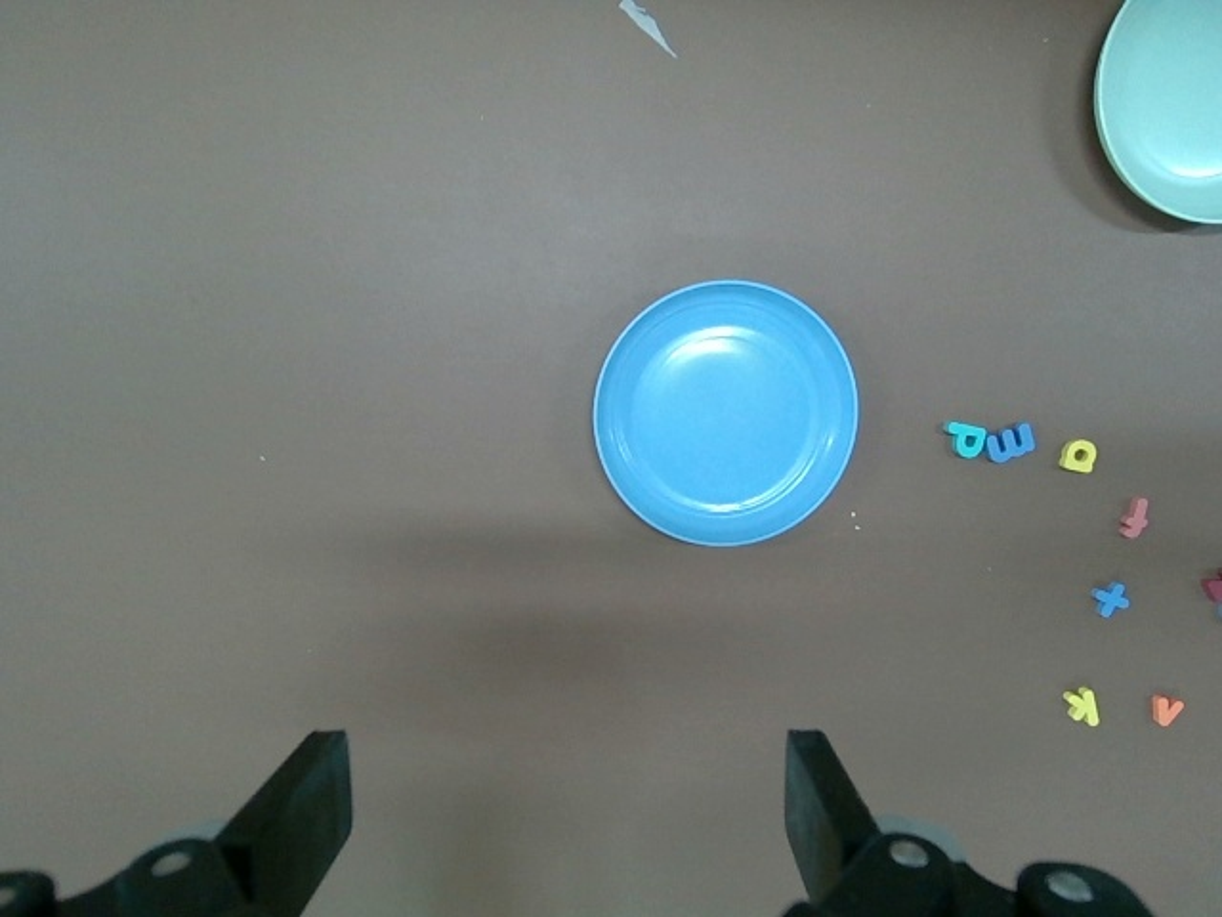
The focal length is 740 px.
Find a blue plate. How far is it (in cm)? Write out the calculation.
Pixel: (728, 390)
Opposite edges: (725, 281), (725, 545)
Apparent size = 545 - 281 = 264 px
Actual size ~ 19.7 cm
Depth = focal length * actual size / apparent size = 740 * 19.7 / 264 = 55.2 cm
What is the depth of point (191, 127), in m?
0.526
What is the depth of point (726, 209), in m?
0.550
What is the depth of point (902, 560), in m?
0.596
